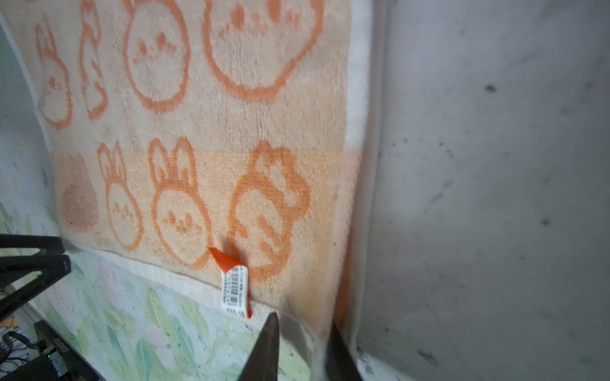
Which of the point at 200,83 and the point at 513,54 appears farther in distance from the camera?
the point at 200,83

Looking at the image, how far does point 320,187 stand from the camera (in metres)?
0.080

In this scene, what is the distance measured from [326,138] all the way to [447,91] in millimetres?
36

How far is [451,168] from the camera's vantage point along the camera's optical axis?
0.209 ft

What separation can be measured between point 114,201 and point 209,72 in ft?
0.415

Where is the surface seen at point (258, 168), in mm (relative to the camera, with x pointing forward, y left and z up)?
(90, 17, 13)

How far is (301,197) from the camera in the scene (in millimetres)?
85

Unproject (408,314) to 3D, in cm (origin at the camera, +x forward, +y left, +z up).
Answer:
(7.9, -4.1, -3.9)

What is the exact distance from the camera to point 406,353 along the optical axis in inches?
3.25

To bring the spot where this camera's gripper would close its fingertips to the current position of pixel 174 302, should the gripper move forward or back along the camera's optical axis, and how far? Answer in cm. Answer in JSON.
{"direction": "forward", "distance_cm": 5.9}

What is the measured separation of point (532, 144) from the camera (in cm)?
5.5

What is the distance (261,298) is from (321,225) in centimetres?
5.1

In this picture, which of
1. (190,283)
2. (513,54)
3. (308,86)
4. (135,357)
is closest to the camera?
(513,54)

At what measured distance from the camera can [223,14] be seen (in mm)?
84

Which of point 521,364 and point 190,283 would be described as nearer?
point 521,364

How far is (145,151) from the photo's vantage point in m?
0.126

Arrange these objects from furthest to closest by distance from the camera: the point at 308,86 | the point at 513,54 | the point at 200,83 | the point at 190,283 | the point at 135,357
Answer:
the point at 135,357, the point at 190,283, the point at 200,83, the point at 308,86, the point at 513,54

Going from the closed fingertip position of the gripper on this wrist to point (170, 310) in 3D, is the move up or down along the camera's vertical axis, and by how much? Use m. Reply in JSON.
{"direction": "down", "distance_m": 0.026}

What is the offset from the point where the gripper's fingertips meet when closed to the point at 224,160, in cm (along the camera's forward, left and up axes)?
(0.4, 3.4, 6.8)

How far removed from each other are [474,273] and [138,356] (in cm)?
28.0

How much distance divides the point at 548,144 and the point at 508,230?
22 millimetres

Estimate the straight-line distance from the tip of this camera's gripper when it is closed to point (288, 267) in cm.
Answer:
2.3

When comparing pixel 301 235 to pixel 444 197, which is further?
pixel 301 235

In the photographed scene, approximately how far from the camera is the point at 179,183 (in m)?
0.117

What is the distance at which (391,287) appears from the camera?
0.262 feet

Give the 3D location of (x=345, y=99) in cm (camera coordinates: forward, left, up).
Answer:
(6.9, -1.5, 3.1)

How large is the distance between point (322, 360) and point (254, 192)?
7.1 cm
